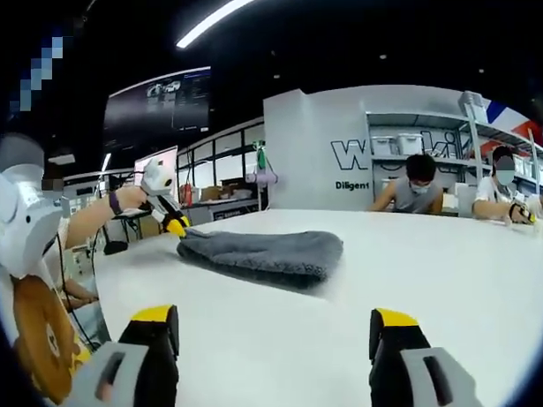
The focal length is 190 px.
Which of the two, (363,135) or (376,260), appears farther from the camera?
(363,135)

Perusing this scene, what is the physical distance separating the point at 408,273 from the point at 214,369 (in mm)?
343

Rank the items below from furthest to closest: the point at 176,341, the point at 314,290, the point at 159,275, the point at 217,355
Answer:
the point at 159,275
the point at 314,290
the point at 217,355
the point at 176,341

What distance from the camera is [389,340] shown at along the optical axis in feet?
0.173

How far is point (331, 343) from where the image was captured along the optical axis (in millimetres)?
146

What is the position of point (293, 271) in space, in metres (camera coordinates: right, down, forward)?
(0.034, 0.104, 0.270)

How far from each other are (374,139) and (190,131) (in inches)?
77.51

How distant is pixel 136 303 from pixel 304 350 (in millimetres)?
272

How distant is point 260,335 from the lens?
0.171 m

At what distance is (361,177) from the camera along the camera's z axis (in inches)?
94.02

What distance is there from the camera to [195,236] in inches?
16.70

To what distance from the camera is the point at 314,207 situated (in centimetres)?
273.8

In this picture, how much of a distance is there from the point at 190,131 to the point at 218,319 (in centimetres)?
75.7

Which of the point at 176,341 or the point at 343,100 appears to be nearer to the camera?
the point at 176,341

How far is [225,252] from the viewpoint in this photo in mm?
361

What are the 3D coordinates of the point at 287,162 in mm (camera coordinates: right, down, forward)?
(248, -643, 2881)

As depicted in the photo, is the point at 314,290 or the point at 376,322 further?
the point at 314,290

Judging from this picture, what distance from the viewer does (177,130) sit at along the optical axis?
70.7 centimetres

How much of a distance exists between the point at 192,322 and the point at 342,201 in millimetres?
2616

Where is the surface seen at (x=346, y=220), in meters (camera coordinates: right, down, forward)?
(0.331, 0.070, 0.772)

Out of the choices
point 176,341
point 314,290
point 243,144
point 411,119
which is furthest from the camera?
point 243,144

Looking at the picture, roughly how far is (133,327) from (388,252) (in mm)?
466

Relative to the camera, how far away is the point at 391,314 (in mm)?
72
